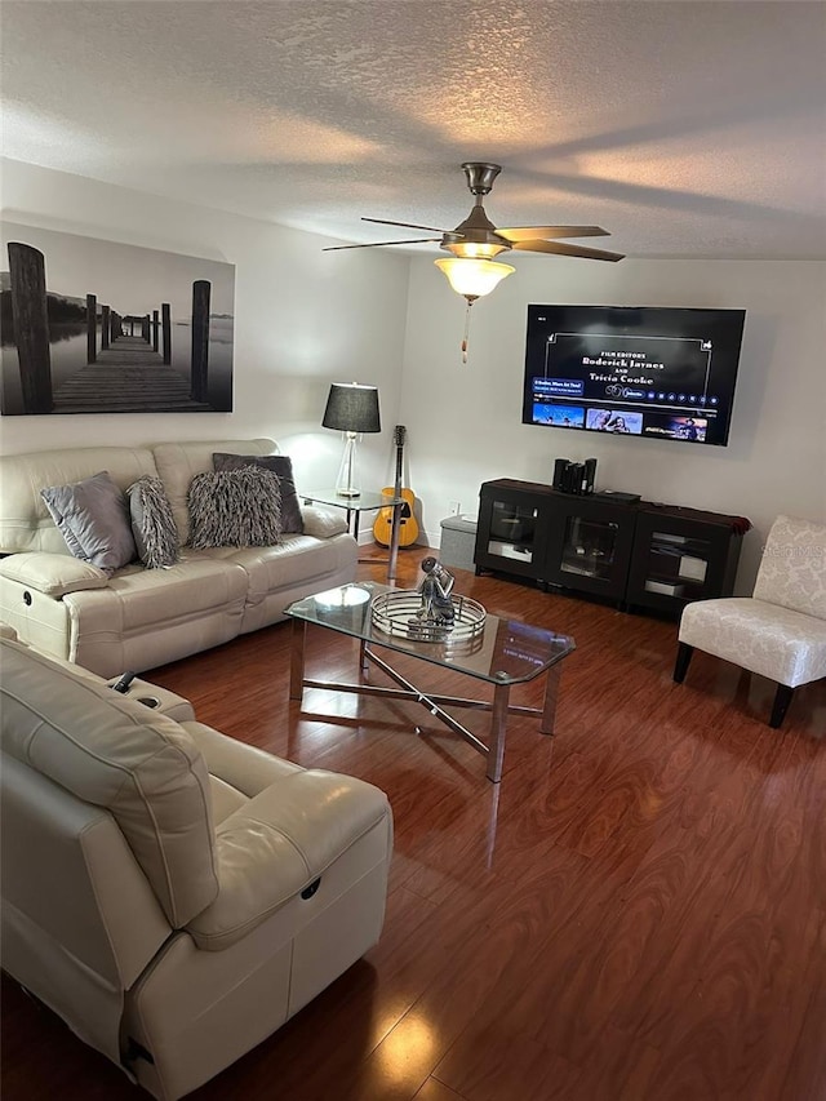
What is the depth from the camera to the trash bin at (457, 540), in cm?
593.0
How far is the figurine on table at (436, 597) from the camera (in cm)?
344.1
